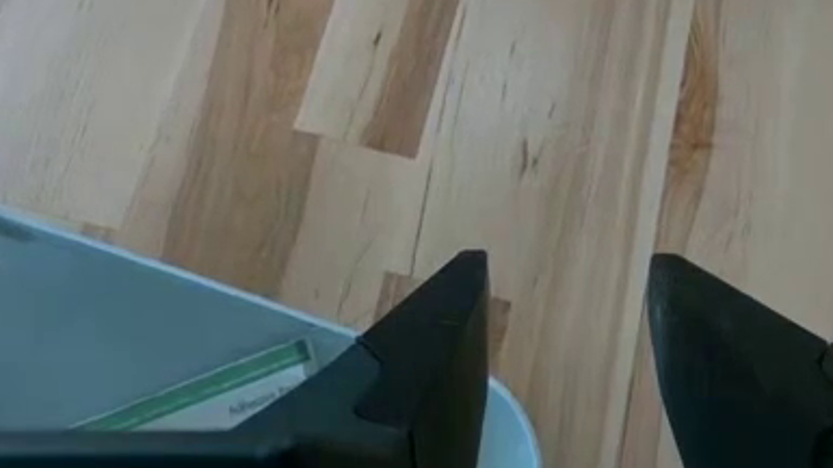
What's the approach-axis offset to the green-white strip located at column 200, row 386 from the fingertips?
8.6 centimetres
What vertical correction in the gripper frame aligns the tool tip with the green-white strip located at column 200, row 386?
Down: 8.4 centimetres
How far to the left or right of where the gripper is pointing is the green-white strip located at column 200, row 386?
Left: 11.0 centimetres
